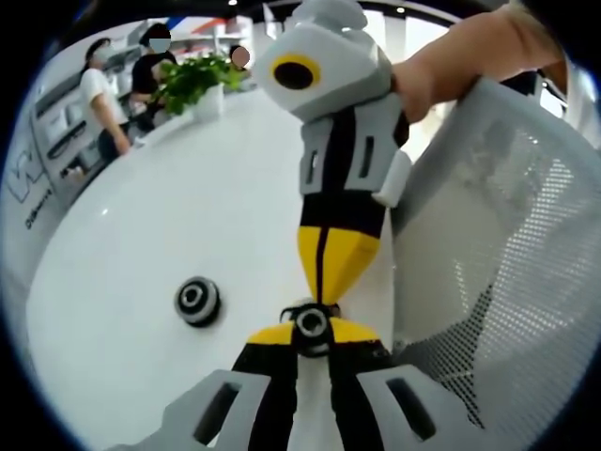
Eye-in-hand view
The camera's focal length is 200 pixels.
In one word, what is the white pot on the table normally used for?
Planting
How far is the small wheel at pixel (x=310, y=322) from me, looking through this camera?
Approximately 127 mm.
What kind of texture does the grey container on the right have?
Mesh with many tiny holes
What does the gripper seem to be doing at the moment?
Picking up a small round black object
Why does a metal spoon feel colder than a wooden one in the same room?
Metal conducts heat away faster
